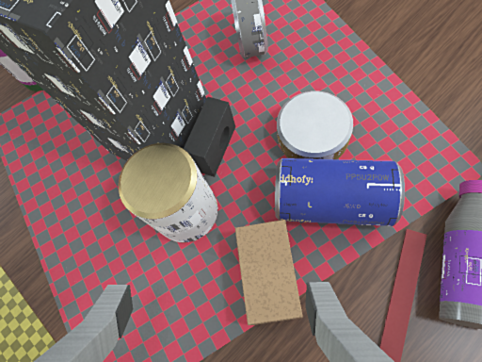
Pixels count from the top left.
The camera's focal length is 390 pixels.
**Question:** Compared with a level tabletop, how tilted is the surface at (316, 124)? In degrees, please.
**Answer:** 0 degrees.

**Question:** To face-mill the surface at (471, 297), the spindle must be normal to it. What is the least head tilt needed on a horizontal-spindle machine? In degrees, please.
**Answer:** 68 degrees.

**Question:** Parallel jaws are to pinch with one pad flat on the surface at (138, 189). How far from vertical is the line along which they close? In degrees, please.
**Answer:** 0 degrees.

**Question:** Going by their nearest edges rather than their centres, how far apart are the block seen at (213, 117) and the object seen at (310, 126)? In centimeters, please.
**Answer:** 5cm.

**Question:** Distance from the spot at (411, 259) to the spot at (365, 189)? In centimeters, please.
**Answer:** 10cm.

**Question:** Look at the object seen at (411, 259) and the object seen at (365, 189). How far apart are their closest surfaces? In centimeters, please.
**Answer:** 2cm.

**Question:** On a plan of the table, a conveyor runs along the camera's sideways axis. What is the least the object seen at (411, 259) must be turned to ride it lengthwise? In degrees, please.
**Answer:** 70 degrees.

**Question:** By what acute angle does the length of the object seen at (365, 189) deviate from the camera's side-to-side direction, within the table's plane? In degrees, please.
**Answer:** 5 degrees.

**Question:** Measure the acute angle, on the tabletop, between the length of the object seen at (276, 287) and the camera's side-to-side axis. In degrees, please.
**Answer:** 82 degrees.

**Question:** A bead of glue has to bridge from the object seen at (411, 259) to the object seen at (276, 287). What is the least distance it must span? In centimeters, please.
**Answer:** 8cm.

